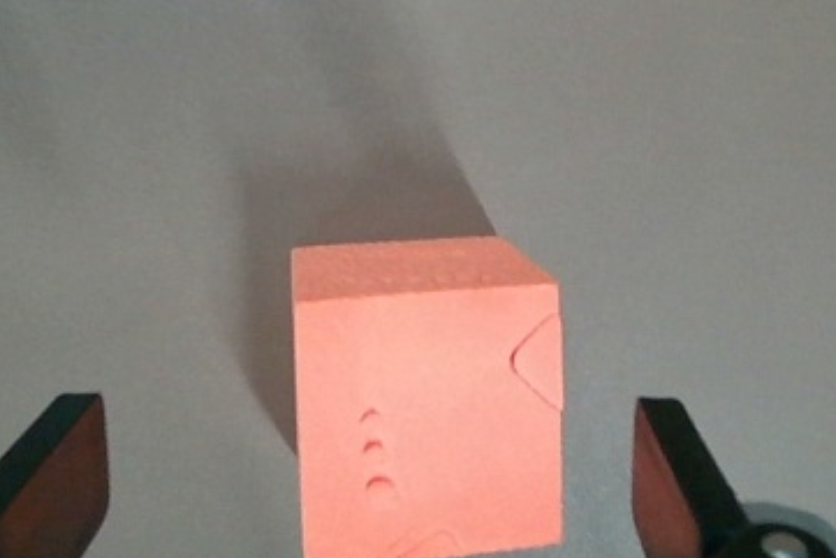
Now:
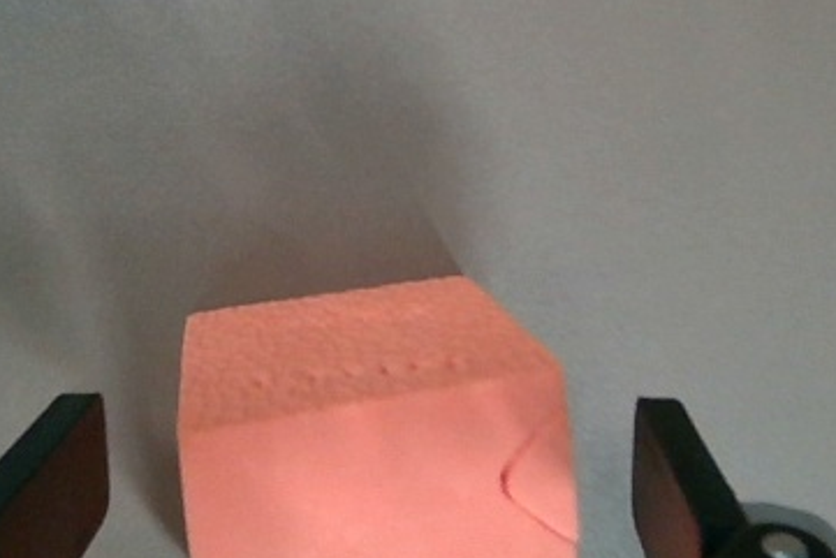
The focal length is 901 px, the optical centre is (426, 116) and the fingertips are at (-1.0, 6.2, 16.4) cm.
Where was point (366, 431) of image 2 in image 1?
[418, 313]
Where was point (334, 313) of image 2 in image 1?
[400, 251]
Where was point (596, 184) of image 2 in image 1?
[602, 176]
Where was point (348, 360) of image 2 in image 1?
[409, 273]
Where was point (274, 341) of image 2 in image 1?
[356, 263]
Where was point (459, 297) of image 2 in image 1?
[492, 247]
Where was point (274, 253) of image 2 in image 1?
[356, 207]
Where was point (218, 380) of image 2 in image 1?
[319, 279]
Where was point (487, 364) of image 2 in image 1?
[505, 279]
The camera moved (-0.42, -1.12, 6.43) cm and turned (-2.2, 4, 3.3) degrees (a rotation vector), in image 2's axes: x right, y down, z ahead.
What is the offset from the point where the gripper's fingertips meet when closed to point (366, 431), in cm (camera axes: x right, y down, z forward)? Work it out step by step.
Match in image 1: (418, 313)
Lens distortion: small
With the camera's turn undone = (418, 313) rotated by (2.2, -4, -3.3) degrees = (366, 279)
Parallax in y = 279 − 431 = -152 px
Pixels from centre = 279 − 116 = 163 px
Depth = (focal length × move down − pixels from centre × move ahead) / parallax = (901 × (-1.12) − 163 × 6.43) / (-152) = (-1009.12 − 1048.09) / (-152) = -2057.21 / (-152) = 13.5 cm
Right of the camera = (x − centre x) × depth / focal length = (366 − 426) × 13.5 / 901 = -0.9 cm
Down from the camera = (y − centre y) × depth / focal length = (431 − 116) × 13.5 / 901 = 4.7 cm
From the fingertips = (right, down, depth) − fingertips = (-0.9, 4.7, 13.5) − (-1.0, 6.2, 16.4) = (0.1, -1.5, -2.9) cm
Between the fingers? maybe
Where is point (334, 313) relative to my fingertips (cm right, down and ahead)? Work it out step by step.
Match in image 1: (400, 251)
Lens distortion: small
With the camera's turn undone = (400, 251) rotated by (2.2, -4, -3.3) degrees = (344, 219)
Parallax in y = 219 − 313 = -94 px
Pixels from centre = 219 − 116 = 103 px
Depth = (focal length × move down − pixels from centre × move ahead) / parallax = (901 × (-1.12) − 103 × 6.43) / (-94) = (-1009.12 − 662.29) / (-94) = -1671.41 / (-94) = 17.8 cm
Right of the camera = (x − centre x) × depth / focal length = (334 − 426) × 17.8 / 901 = -1.8 cm
Down from the camera = (y − centre y) × depth / focal length = (313 − 116) × 17.8 / 901 = 3.9 cm
From the fingertips = (right, down, depth) − fingertips = (-1.8, 3.9, 17.8) − (-1.0, 6.2, 16.4) = (-0.8, -2.3, 1.4) cm
Between the fingers? no
